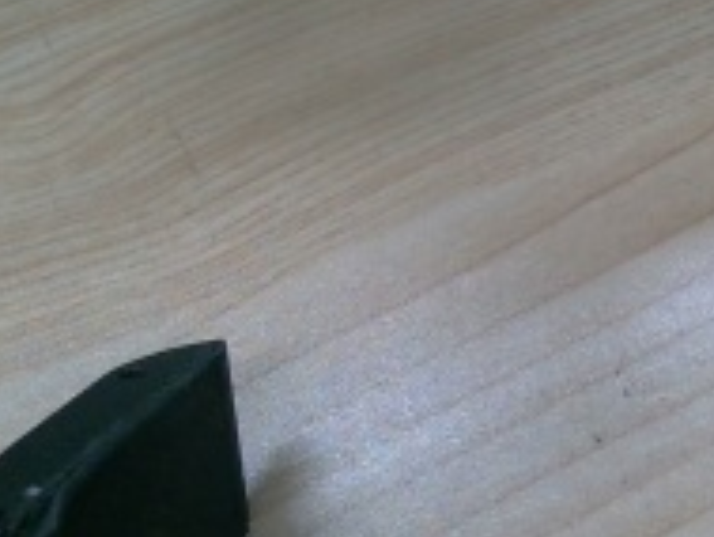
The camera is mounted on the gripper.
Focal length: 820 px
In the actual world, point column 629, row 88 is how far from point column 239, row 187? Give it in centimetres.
Roughly 6.2 centimetres.

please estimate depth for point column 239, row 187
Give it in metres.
Roughly 0.129 metres.

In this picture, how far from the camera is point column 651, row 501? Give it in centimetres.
Roughly 9.3 centimetres.

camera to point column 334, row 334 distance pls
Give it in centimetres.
Roughly 11.3 centimetres.

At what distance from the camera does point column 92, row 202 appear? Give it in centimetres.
Roughly 13.2 centimetres.

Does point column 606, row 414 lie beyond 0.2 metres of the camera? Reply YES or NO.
NO.

